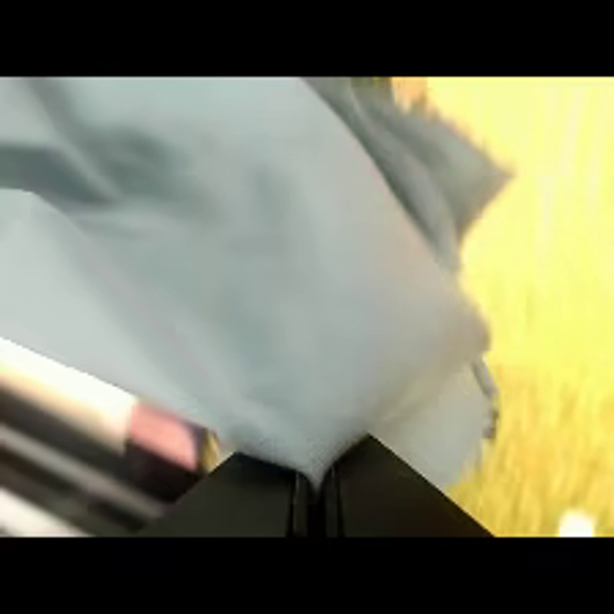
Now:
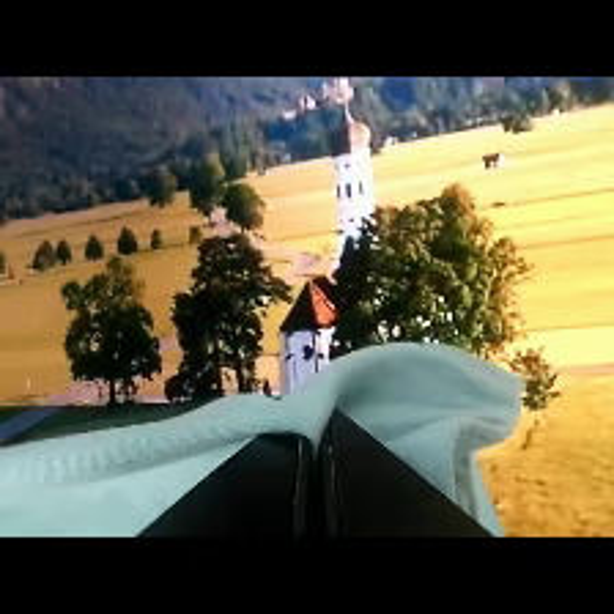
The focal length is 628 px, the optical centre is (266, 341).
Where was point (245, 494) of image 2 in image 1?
on the gripper
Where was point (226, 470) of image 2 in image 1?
on the gripper
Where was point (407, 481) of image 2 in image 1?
on the gripper
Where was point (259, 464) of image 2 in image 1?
on the gripper
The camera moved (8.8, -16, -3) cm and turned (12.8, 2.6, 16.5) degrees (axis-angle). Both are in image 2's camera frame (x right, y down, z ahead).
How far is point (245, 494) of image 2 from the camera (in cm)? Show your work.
Same point in image 1: it moves with the camera, so can't triangulate
Depth ≈ 11.5 cm
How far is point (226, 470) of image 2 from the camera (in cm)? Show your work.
Same point in image 1: it moves with the camera, so can't triangulate
Depth ≈ 12.8 cm
